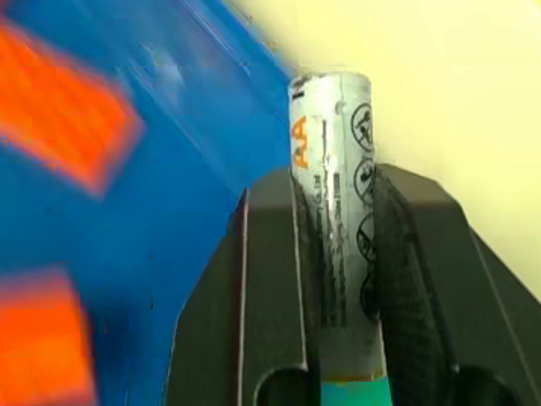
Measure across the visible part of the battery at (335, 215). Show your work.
Physical span ≈ 4.4 cm
Endpoints: (328, 73), (345, 381)
Apparent span = sqrt((345 - 328)^2 + (381 - 73)^2) = 308 px
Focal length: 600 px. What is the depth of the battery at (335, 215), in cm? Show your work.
Distance from the camera = focal length * physical span / apparent span = 600 * 4.4 / 308 = 8.6 cm
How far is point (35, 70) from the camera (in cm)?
20.8
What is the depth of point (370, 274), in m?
0.085
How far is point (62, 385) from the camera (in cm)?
16.1
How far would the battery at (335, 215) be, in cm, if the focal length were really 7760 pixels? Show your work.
Distance from the camera = focal length * physical span / apparent span = 7760 * 4.4 / 308 = 110.9 cm
